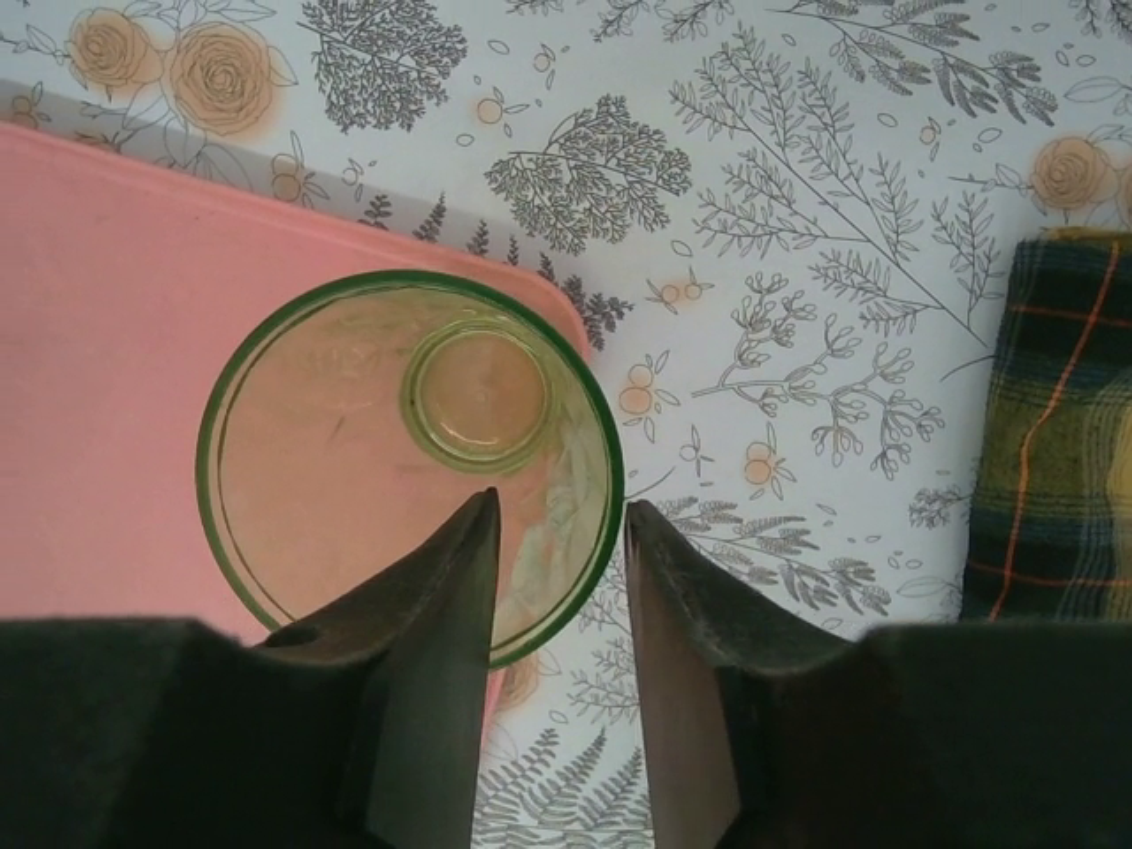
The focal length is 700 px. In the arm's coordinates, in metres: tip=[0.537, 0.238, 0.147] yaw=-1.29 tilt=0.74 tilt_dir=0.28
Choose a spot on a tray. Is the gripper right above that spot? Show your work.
Tray: at (105, 321)
Where the gripper would land: (565, 433)
Gap right in the picture ≈ -0.175 m
Gap up in the picture ≈ 0.041 m
Picture right, in the arm's axes = (cos(yaw), sin(yaw)) = (cos(-1.29), sin(-1.29)) = (0.277, -0.961)
Picture up, in the arm's axes = (-sin(yaw), cos(yaw)) = (0.961, 0.277)
Move = gap right · picture right + gap up · picture up = -0.175 · (0.277, -0.961) + 0.041 · (0.961, 0.277) = (-0.009, 0.180) m
Target = tip + move = (0.537, 0.238) + (-0.009, 0.180) = (0.528, 0.418) m
Distance to move = √((-0.009)² + 0.180²) = 0.180 m
Lined up (within 0.02 m)? 0.180 ≥ 0.02, so no
